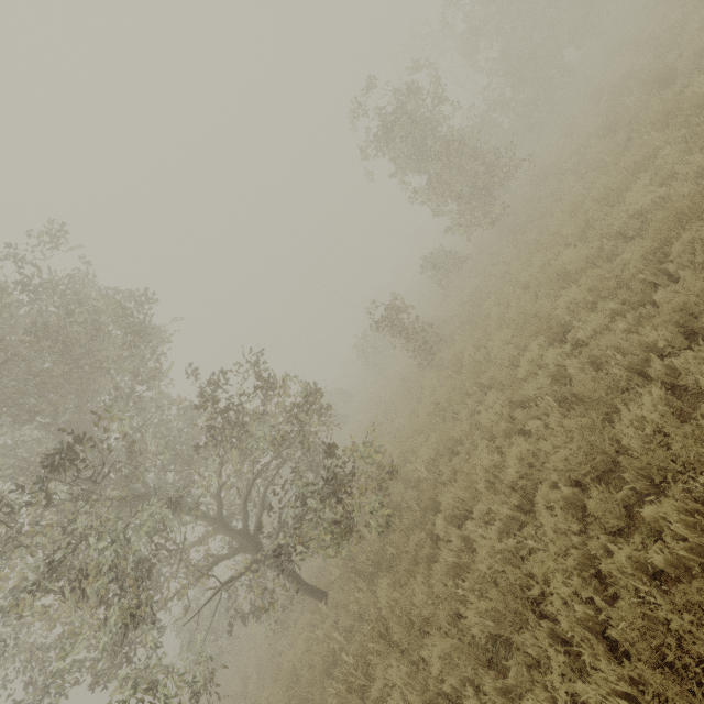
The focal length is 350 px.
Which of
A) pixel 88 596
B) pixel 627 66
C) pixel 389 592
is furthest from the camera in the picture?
pixel 627 66

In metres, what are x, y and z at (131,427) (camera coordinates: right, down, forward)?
(-6.57, 2.24, 10.48)

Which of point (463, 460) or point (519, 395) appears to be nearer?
point (519, 395)

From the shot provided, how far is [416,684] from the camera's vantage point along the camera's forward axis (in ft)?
16.0

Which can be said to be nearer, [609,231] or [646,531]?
[646,531]

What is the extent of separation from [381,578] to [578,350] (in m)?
5.95

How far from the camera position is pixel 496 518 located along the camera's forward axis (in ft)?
17.1

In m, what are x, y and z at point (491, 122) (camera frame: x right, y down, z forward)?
(7.47, -12.32, 18.91)

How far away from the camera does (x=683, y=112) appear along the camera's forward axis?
6234 millimetres

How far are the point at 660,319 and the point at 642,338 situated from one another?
432 millimetres

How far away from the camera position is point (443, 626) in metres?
4.97

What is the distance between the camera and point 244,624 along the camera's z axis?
10609 mm

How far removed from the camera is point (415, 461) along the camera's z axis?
8359 millimetres

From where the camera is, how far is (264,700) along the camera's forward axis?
378 inches

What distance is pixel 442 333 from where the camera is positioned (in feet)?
42.2

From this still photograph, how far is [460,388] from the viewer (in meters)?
8.77

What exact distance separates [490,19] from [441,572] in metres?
24.9

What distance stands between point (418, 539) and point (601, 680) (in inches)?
161

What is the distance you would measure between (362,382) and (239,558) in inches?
915

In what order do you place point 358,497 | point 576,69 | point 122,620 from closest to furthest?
1. point 122,620
2. point 358,497
3. point 576,69

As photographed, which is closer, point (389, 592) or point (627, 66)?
point (389, 592)

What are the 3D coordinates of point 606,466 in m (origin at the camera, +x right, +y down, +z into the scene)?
(3.15, 1.42, 4.35)

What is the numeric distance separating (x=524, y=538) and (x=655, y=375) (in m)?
2.73
